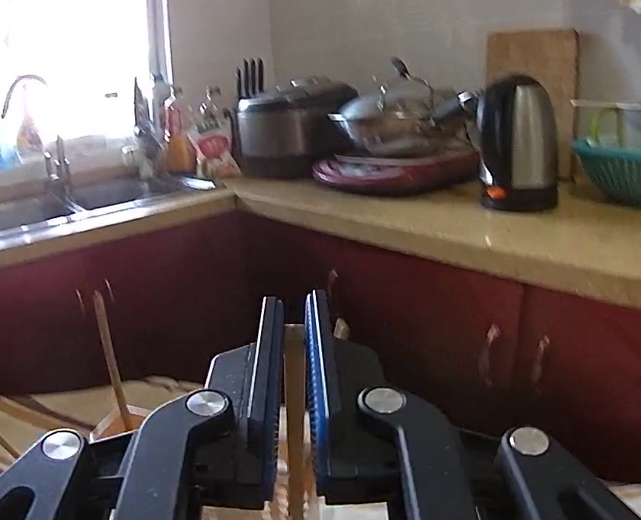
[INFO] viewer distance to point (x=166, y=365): 105.2cm
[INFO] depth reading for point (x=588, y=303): 53.7cm
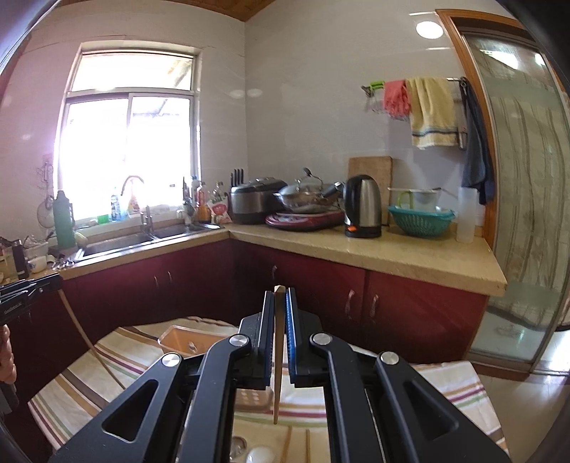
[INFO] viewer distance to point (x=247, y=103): 163.3cm
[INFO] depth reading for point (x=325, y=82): 108.0cm
